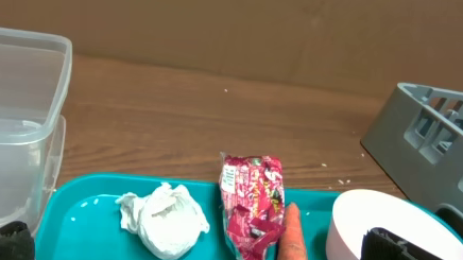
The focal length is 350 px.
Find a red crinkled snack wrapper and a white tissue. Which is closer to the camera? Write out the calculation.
Red crinkled snack wrapper: at (251, 182), depth ≈ 34.3 cm
White tissue: at (163, 215), depth ≈ 28.3 cm
Compare the depths: 28.3 < 34.3
Closer to the camera: white tissue
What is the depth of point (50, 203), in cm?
28.7
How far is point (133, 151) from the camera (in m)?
0.399
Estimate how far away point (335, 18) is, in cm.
62.5
